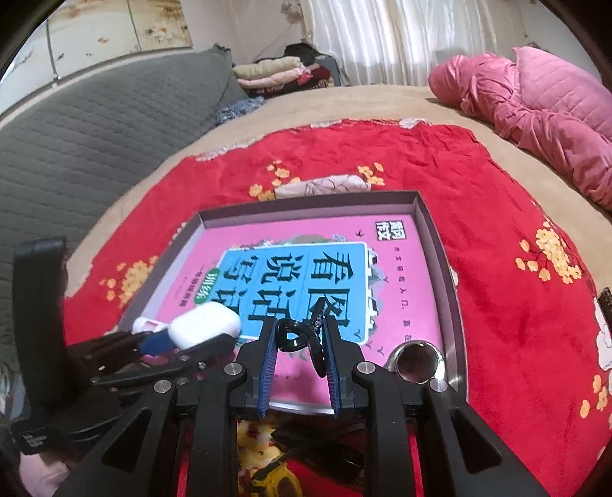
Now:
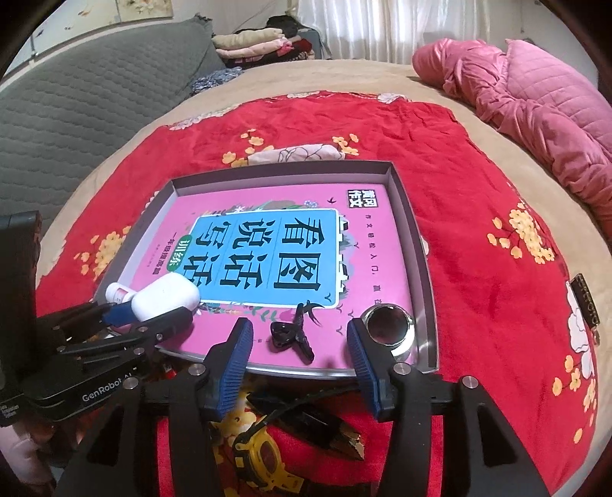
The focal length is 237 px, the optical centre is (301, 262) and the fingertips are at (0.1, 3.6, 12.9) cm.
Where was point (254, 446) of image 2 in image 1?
[271, 482]
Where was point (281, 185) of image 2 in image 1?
[308, 219]
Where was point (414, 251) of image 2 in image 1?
[444, 283]
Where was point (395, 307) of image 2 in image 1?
[425, 344]
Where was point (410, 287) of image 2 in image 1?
[441, 321]
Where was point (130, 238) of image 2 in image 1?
[157, 269]
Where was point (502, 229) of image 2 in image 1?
[529, 252]
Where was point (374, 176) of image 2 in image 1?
[401, 207]
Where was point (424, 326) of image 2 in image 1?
[454, 361]
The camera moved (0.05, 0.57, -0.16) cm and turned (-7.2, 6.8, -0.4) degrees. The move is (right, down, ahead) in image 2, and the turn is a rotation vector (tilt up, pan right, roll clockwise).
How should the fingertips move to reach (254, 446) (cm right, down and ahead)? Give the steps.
Same point in image 1: (271, 482)
Lens distortion: too large to triangulate
Depth by eye ≈ 10.6 cm
Right of the camera ≈ -2.7 cm
Down from the camera ≈ 10.8 cm
Offset = (right, down, depth) − fingertips = (-2.7, 10.8, 10.6) − (0.1, 3.6, 12.9) = (-2.8, 7.2, -2.3) cm
Between the fingers? no
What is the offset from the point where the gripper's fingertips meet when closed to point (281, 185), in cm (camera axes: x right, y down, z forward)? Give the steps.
Same point in image 1: (308, 219)
Lens distortion: small
Corrected for the turn = (308, 219) rotated by (7.2, -6.8, 0.4) degrees = (280, 187)
Parallax in y = 187 − 185 = 2 px, too small to triangulate
Depth by eye ≈ 28.2 cm
Right of the camera ≈ -2.5 cm
Down from the camera ≈ -9.5 cm
Offset = (right, down, depth) − fingertips = (-2.5, -9.5, 28.2) − (0.1, 3.6, 12.9) = (-2.6, -13.1, 15.3) cm
Between the fingers? no
